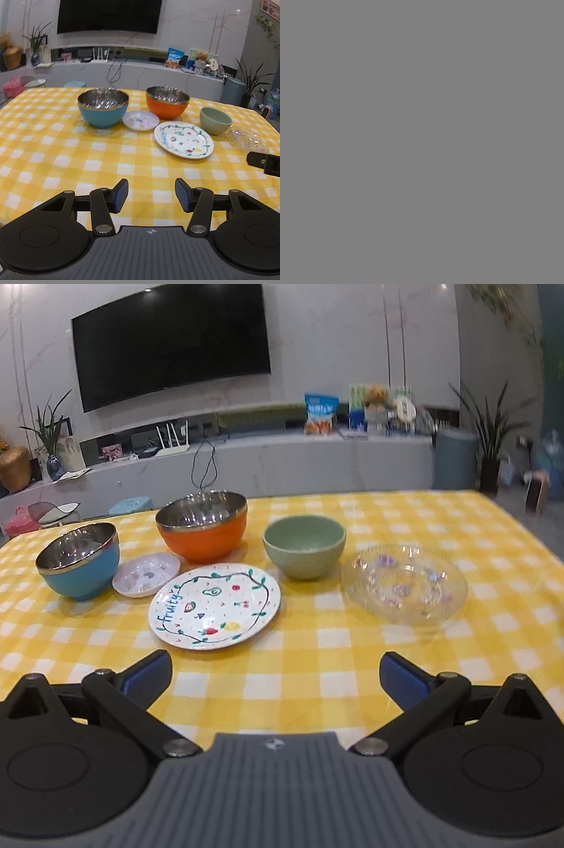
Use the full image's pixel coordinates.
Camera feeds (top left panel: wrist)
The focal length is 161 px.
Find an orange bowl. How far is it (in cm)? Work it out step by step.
Location: (167, 105)
Opposite edges: (146, 102), (188, 104)
Apparent size = sqrt((188 - 146)^2 + (104 - 102)^2) = 42 px
Real size: about 11.2 cm
Distance from the camera = focal length * real size / apparent size = 161 * 11.2 / 42 = 42.9 cm
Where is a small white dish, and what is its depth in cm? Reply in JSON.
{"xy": [141, 120], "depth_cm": 43.0}
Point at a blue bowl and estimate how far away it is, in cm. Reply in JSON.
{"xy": [103, 109], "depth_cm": 32.3}
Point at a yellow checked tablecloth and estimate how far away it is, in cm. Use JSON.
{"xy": [43, 155], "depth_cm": 27.7}
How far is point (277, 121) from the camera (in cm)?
188.6
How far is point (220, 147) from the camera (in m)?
0.390
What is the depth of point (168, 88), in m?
0.485
